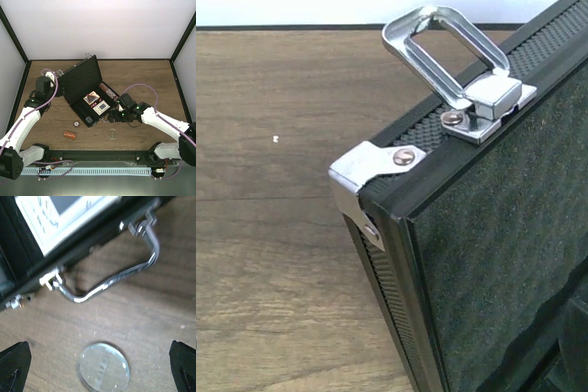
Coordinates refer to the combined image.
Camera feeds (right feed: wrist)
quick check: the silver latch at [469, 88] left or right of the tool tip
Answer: right
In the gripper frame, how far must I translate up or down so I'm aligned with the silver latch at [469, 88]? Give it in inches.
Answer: 2 inches up
